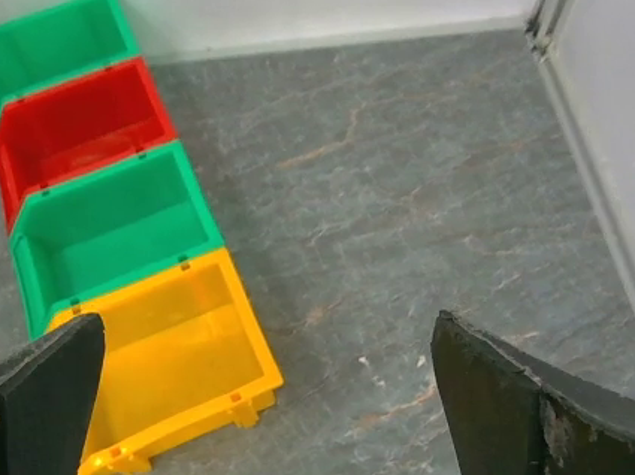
1. Looking at the image, how far left or right of the fingertips is the yellow bin seen at x=191, y=369?
64 mm left
2. How far does the TCP still need to travel forward to reach the level of the yellow bin seen at x=191, y=369?
~159 mm
